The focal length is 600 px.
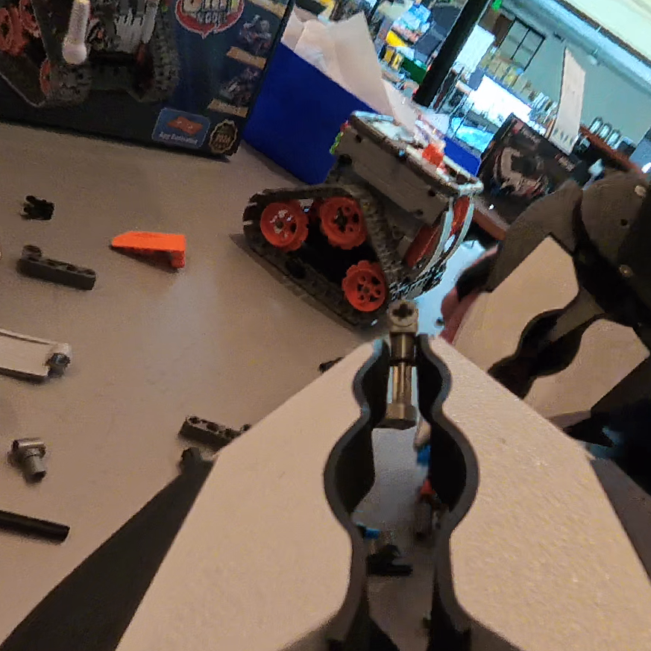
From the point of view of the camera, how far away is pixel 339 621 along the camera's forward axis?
0.066 m

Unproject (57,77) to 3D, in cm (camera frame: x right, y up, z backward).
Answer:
(-16.4, 15.0, -43.8)

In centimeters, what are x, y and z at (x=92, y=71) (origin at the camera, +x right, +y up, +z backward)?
(-14.7, 15.9, -45.2)

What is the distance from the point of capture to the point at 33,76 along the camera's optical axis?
1.401 ft

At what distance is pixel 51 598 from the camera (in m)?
0.074

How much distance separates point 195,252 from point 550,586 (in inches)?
14.59

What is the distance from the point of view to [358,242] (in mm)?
442

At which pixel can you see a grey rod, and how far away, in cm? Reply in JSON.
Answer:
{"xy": [401, 373], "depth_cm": 13.3}

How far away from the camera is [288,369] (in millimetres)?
351

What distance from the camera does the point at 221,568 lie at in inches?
2.95

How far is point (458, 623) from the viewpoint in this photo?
6.4cm

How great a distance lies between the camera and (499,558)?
7.2 cm
